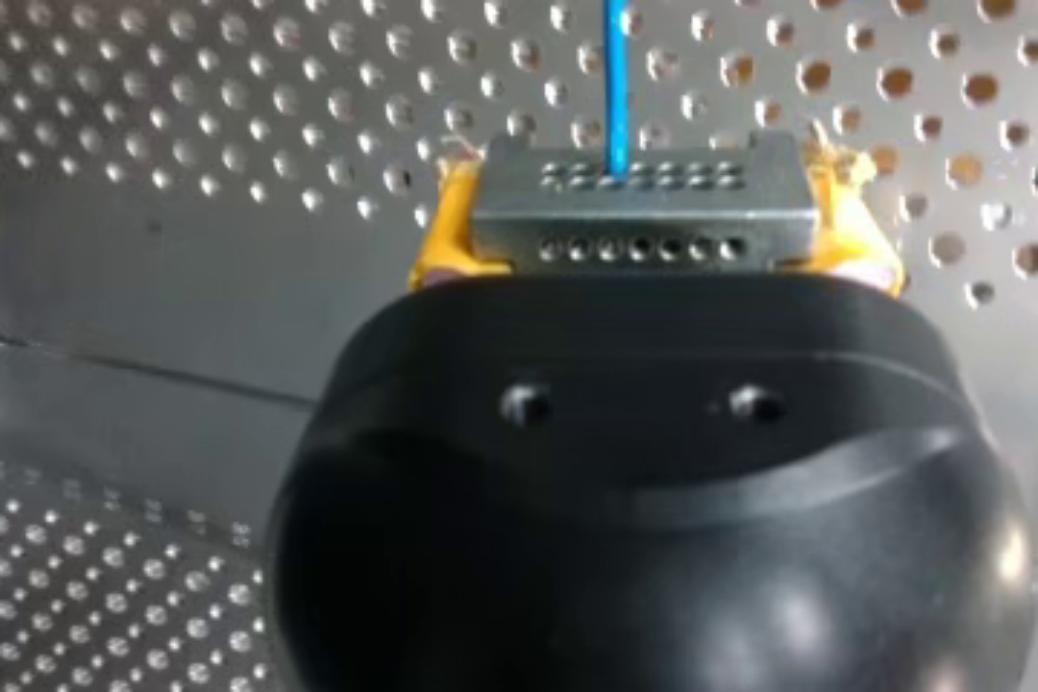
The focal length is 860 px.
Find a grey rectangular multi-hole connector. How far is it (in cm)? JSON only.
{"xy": [707, 209], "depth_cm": 11.8}
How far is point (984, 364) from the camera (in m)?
0.225
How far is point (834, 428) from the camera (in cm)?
7.3
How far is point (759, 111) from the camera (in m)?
0.229
